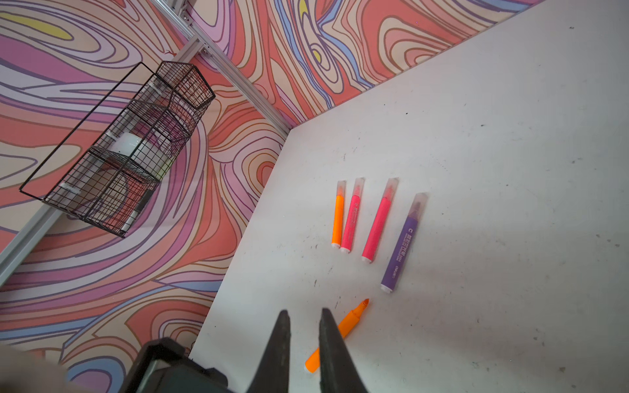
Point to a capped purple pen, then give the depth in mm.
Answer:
(400, 251), 296 mm

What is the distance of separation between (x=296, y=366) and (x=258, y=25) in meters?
0.720

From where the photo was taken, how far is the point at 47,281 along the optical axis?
1.420 feet

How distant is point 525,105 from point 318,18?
45.1 cm

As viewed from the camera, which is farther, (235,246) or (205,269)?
(235,246)

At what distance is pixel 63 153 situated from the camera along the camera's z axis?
1.490 ft

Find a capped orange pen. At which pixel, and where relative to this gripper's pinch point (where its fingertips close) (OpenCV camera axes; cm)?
(338, 221), offset (6.1, -0.7, 30.3)

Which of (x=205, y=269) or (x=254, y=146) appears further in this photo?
(x=254, y=146)

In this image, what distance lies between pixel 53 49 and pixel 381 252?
2.458 ft

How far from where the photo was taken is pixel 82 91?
484 millimetres

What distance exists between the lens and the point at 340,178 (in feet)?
1.557

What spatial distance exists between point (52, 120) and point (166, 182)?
232mm

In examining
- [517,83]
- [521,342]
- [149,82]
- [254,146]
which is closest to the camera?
[521,342]

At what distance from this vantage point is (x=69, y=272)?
454 mm

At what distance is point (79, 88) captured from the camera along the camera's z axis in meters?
0.481

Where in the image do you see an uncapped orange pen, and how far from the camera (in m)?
[354, 318], 0.290 m

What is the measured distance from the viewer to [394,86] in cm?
51.0

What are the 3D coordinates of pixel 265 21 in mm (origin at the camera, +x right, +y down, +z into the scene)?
(-101, -427, 576)

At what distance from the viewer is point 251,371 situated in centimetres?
37.3

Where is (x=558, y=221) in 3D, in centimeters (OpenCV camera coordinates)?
(25.0, 2.3, 21.5)
